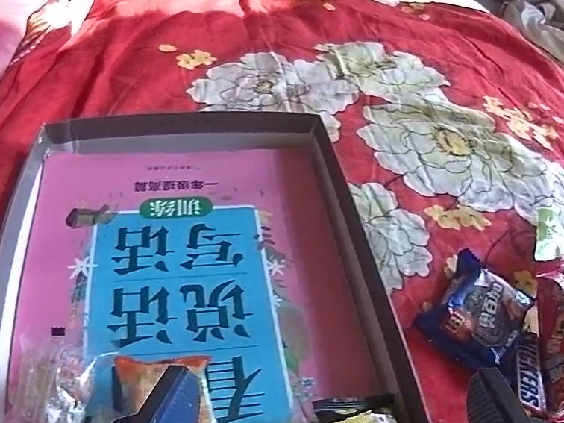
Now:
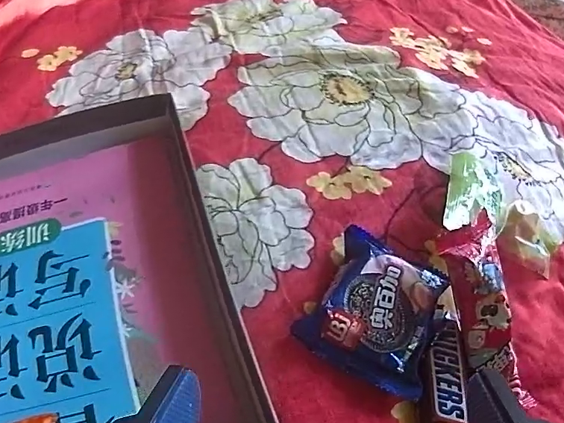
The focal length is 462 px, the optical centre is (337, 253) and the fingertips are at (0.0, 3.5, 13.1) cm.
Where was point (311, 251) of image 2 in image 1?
[430, 264]
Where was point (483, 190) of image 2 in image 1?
[560, 239]
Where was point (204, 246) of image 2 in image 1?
[350, 246]
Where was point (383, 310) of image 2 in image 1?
[488, 314]
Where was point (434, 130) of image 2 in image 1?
[522, 187]
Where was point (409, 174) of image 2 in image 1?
[503, 218]
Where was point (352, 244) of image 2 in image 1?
[464, 263]
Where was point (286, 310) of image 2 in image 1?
[409, 306]
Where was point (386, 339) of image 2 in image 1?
[489, 336]
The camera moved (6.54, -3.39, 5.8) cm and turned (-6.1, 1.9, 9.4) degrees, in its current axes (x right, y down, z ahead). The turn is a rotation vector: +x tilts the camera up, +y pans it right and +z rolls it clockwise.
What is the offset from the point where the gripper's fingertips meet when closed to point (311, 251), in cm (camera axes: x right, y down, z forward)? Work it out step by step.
Same point in image 1: (430, 264)
Lens distortion: small
Without the rotation = (430, 264) rotated by (6.1, -1.9, -9.4) degrees = (411, 201)
Parallax in x = 411 − 311 = 100 px
Pixels from centre = 411 − 337 = 74 px
Depth = (focal length × move right − pixels from centre × move ahead) / parallax = (462 × 6.54 − 74 × 5.8) / 100 = (3021.48 − 429.2) / 100 = 2592.28 / 100 = 25.9 cm
Right of the camera = (x − centre x) × depth / focal length = (311 − 337) × 25.9 / 462 = -1.5 cm
Down from the camera = (y − centre y) × depth / focal length = (251 − 253) × 25.9 / 462 = -0.1 cm
Offset = (right, down, depth) − fingertips = (-1.5, -0.1, 25.9) − (0.0, 3.5, 13.1) = (-1.5, -3.6, 12.8) cm
Would closing now pinch that exact spot? no
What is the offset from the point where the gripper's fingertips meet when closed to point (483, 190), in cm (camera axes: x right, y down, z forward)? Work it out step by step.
Same point in image 1: (560, 239)
Lens distortion: too large to triangulate
Estimated depth ≈ 26.5 cm
Right of the camera ≈ 8.7 cm
Down from the camera ≈ -3.8 cm
Offset = (right, down, depth) − fingertips = (8.7, -3.8, 26.5) − (0.0, 3.5, 13.1) = (8.7, -7.3, 13.4) cm
Would closing now pinch that exact spot? no
